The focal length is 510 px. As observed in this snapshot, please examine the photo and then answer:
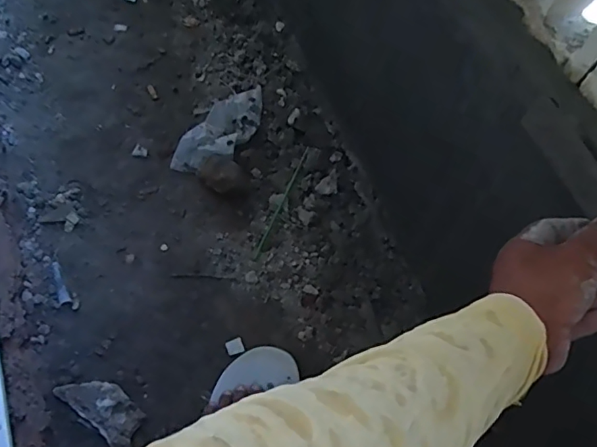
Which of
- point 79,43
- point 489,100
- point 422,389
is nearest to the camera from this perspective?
point 422,389

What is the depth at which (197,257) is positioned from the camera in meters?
0.789

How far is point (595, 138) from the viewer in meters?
0.409

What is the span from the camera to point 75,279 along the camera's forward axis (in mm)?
766

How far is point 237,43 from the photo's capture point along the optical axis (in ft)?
3.239

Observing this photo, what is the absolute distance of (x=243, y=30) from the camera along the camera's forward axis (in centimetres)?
100.1

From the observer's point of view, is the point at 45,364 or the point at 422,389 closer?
the point at 422,389

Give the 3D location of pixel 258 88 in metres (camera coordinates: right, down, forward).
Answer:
(-0.074, -0.248, 0.926)

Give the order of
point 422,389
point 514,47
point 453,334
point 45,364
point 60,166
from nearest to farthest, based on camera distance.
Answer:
point 422,389 → point 453,334 → point 514,47 → point 45,364 → point 60,166

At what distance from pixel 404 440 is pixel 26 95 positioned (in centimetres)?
95.3

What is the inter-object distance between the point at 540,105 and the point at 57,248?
70.2cm

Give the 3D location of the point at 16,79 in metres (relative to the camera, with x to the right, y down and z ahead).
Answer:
(-0.536, -0.273, 0.927)

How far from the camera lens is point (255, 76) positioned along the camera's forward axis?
3.099 ft

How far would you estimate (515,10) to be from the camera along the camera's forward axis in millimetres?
456

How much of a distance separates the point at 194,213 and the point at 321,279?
24.0cm

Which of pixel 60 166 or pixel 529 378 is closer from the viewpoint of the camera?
pixel 529 378

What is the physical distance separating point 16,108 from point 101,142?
191 millimetres

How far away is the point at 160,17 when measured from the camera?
1.020m

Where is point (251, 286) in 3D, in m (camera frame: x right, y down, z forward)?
(-0.073, 0.098, 0.775)

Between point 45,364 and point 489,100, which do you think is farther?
point 45,364

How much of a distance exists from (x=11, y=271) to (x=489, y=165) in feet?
2.081

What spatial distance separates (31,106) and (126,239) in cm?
35.2

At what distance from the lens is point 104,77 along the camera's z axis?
937 millimetres
